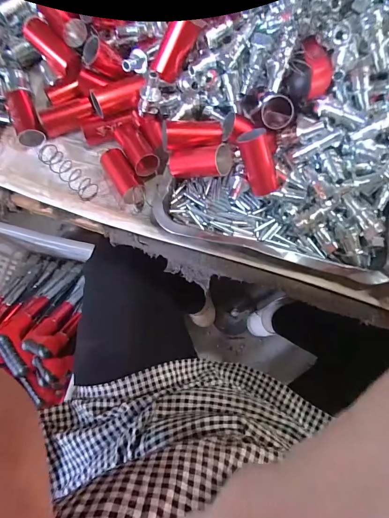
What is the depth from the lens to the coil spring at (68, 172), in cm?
35.6
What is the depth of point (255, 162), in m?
0.303
